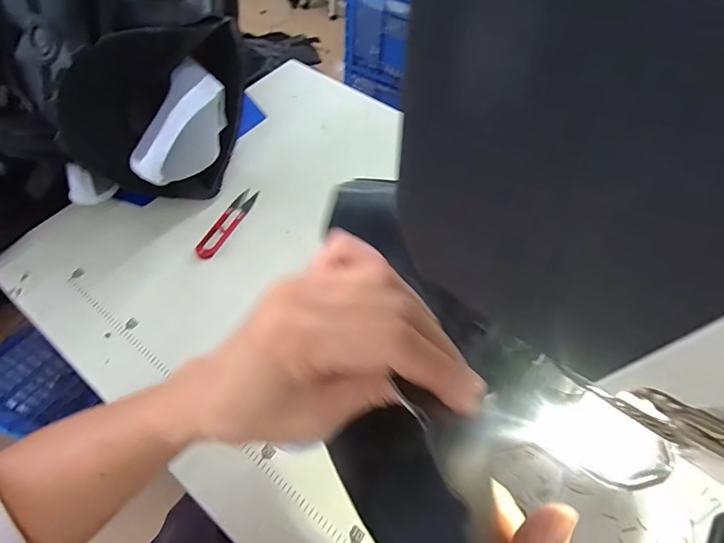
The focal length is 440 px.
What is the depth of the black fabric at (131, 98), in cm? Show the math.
Edge pixels: (56, 110), (242, 110)
Actual size ≈ 22.0 cm
Size in pixels = 242 - 56 = 186 px
Distance from the camera = focal length × actual size / size in pixels = 440 × 22.0 / 186 = 52.0 cm
